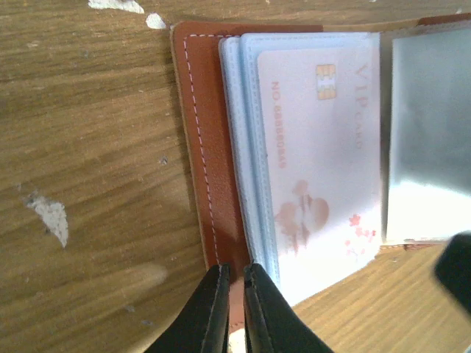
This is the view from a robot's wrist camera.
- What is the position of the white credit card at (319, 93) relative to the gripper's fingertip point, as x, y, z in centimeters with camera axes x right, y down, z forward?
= (2.8, -6.3, 0.1)
